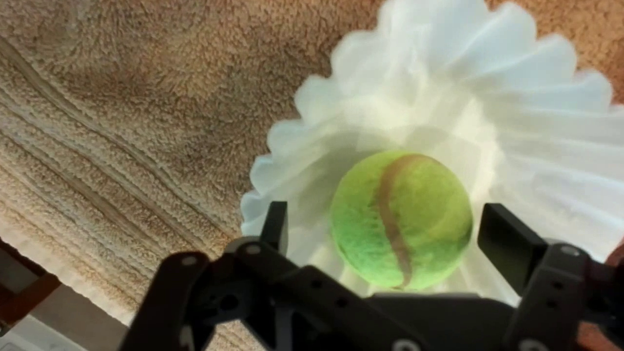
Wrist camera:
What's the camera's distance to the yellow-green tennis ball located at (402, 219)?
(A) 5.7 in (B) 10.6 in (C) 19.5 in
(A)
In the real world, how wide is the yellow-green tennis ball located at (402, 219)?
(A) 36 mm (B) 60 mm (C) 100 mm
(B)
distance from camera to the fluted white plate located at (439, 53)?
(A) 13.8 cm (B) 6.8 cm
(A)
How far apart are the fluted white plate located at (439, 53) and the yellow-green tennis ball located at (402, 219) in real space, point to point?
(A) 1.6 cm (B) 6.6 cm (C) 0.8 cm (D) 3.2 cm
(B)
